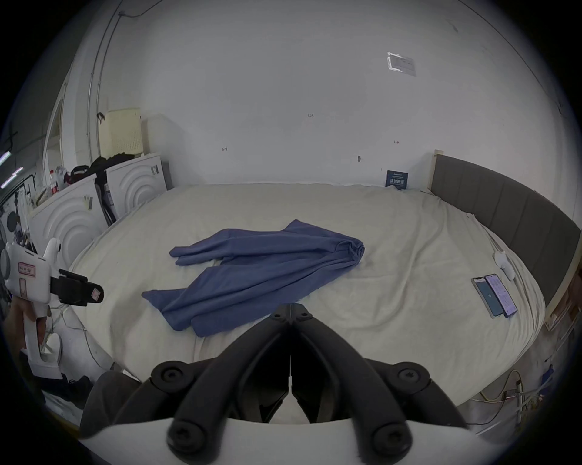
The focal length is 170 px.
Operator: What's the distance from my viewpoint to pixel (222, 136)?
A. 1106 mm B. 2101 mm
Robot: A
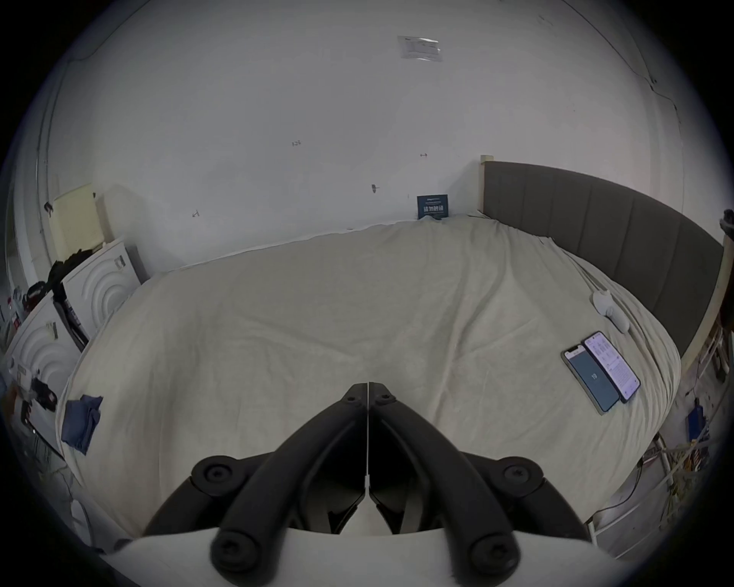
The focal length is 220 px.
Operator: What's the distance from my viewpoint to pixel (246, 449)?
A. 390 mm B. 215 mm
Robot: B
